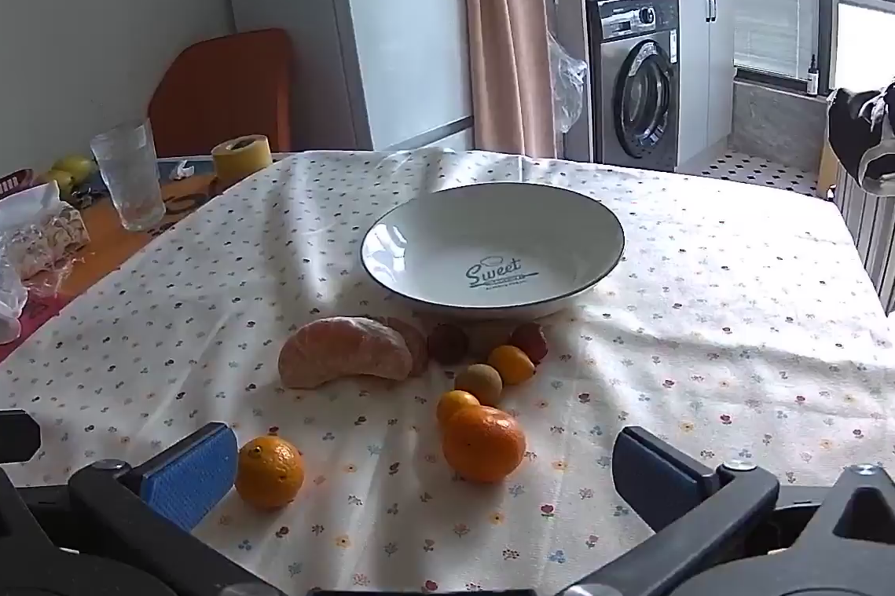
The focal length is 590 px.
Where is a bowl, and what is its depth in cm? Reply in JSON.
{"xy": [493, 250], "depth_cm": 50.1}
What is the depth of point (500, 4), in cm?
130.0
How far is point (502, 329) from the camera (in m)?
0.383
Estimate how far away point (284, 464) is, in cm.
29.2
